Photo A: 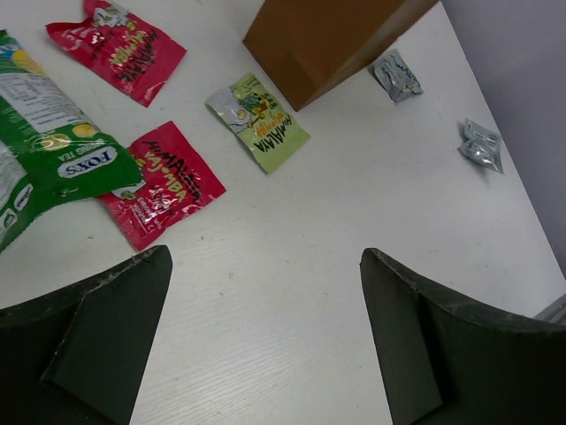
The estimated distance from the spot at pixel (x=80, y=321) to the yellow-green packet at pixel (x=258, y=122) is 13.1 in.
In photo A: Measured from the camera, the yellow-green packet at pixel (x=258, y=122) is 15.4 in away.
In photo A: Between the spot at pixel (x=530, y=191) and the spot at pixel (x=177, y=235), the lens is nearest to the spot at pixel (x=177, y=235).
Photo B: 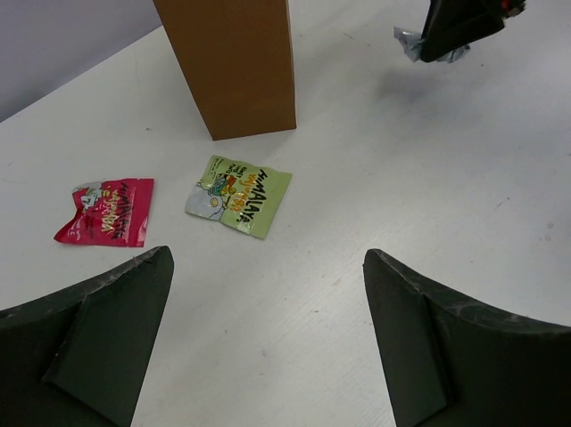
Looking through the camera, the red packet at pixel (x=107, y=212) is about 16.5 in away.
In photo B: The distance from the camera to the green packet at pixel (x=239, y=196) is 16.1 in.
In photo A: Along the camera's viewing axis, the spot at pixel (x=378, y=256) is 5.0 in out.
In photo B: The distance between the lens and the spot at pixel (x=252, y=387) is 13.2 in.
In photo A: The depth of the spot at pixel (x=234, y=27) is 16.9 in.
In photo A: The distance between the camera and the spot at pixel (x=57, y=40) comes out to 12.2 in.
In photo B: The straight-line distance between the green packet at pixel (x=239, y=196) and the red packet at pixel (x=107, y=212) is 6.3 in.
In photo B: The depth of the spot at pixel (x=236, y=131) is 17.6 in.
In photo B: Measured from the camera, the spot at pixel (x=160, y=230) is 16.3 in away.
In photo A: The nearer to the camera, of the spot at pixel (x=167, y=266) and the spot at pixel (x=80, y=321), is the spot at pixel (x=80, y=321).
